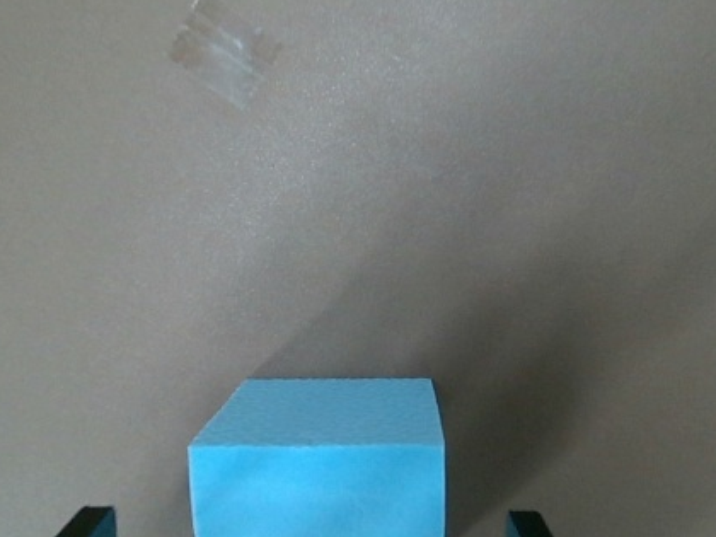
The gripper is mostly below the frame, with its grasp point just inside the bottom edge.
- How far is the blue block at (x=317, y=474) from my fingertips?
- 2.4 cm
